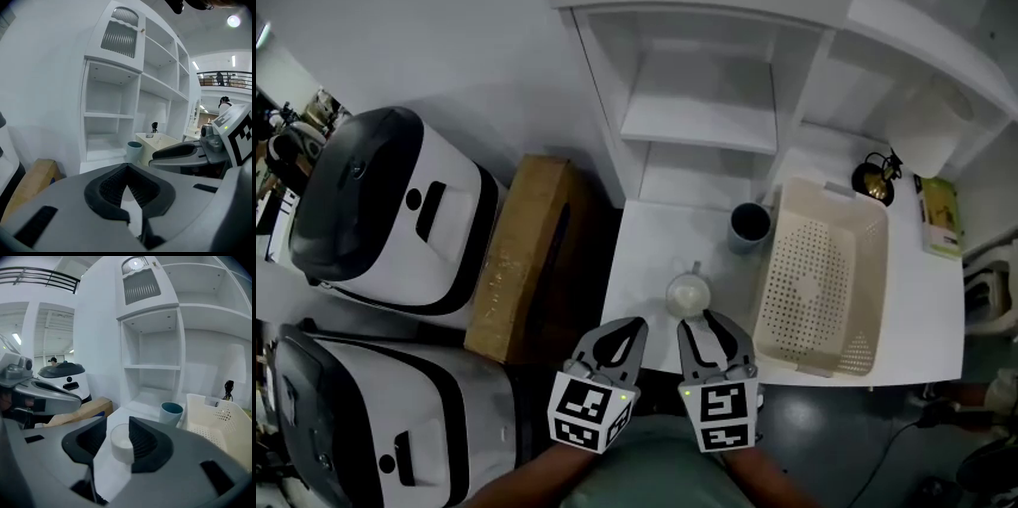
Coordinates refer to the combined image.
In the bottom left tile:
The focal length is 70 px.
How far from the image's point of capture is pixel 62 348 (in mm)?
3608

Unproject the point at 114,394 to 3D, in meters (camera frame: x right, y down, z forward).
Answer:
(-0.130, 0.149, 0.831)

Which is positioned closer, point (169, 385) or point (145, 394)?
point (169, 385)

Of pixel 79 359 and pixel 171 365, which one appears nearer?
pixel 171 365

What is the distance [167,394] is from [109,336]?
0.753 m

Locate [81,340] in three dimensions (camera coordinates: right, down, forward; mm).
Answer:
(-711, -689, 983)

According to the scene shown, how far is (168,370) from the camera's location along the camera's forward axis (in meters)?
0.488

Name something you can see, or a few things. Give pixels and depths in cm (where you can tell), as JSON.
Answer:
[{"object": "blue-grey cup", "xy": [171, 412]}, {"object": "white cup", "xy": [121, 443], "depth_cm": 14.5}, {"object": "basket", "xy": [221, 428]}]

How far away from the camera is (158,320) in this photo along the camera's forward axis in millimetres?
296

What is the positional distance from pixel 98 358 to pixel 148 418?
82.9cm

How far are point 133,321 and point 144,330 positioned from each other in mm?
136

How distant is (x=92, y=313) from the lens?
74.2 centimetres

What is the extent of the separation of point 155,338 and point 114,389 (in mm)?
611

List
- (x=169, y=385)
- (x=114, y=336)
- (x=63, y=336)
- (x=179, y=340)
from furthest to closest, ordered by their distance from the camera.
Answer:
(x=63, y=336) → (x=114, y=336) → (x=169, y=385) → (x=179, y=340)

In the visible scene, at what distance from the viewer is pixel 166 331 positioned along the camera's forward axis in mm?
414

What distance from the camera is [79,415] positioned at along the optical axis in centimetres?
46.6

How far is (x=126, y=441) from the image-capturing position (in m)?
0.151

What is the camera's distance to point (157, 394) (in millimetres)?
547
